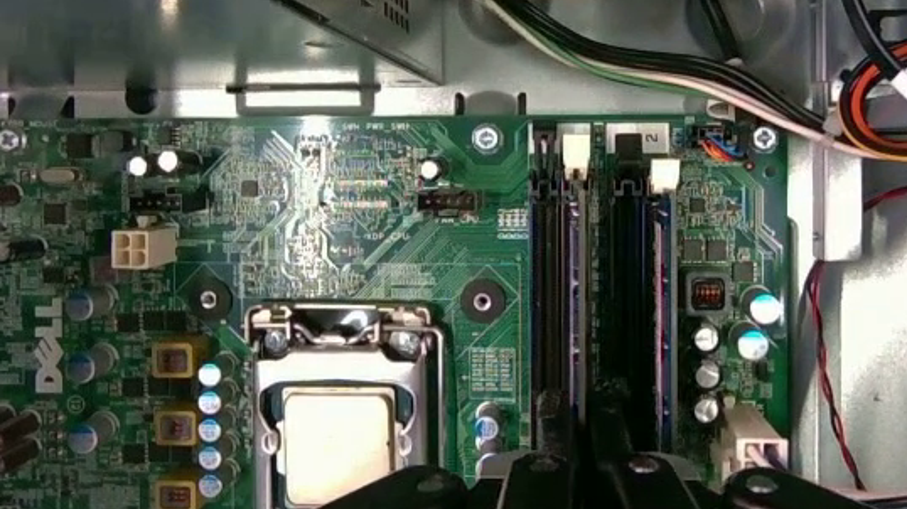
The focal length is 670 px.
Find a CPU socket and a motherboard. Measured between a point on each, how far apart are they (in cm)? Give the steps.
CPU socket: at (349, 376), depth ≈ 17.4 cm
Motherboard: at (263, 316), depth ≈ 17.7 cm
Difference across the image ≈ 2.8 cm
Depth difference = 17.7 - 17.4 = 0.3 cm
Distance = sqrt(difference across the image^2 + depth difference^2) = sqrt(2.8^2 + 0.3^2) = 2.8 cm
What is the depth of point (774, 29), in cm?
18.4
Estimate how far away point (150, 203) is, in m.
0.175
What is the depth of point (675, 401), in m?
0.149
